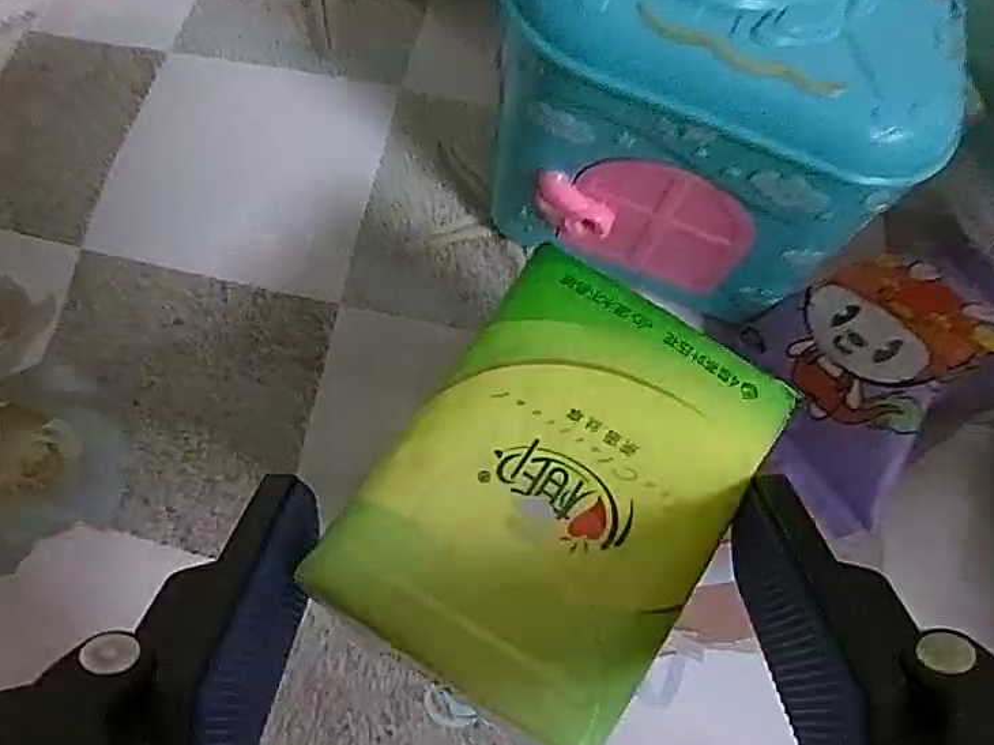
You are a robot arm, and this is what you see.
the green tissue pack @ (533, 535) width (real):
44 millimetres
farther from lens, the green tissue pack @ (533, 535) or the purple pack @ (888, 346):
the purple pack
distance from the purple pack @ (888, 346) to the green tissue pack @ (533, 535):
90 millimetres
